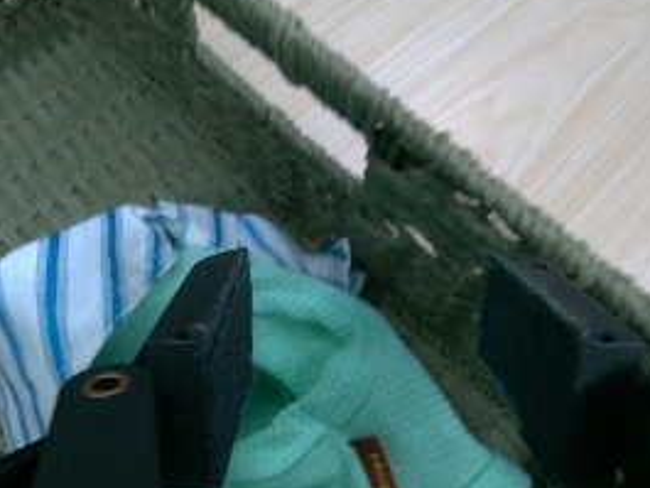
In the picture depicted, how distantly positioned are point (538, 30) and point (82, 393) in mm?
306

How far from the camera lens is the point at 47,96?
26.3 cm

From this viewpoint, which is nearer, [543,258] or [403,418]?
[543,258]

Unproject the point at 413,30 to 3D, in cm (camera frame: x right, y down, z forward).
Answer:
(4.8, -11.6, 29.3)

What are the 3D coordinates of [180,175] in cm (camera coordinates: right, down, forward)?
(-6.7, -3.2, 24.7)

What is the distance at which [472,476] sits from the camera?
0.16 m

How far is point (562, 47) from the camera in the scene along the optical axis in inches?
11.49

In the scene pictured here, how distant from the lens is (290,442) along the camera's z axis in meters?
0.17

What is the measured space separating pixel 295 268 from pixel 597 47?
21.6 cm

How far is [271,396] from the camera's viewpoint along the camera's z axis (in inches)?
6.97

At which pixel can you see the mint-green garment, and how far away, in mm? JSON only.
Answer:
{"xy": [329, 452], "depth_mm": 169}

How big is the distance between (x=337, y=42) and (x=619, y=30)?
0.16 m

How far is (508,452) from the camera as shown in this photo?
0.20m

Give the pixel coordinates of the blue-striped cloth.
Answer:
(65,288)

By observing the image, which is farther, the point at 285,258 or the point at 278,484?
the point at 285,258

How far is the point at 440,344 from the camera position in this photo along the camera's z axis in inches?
8.38

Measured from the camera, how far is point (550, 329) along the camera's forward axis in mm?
78

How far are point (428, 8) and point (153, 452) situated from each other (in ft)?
0.98

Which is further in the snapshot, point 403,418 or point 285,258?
point 285,258
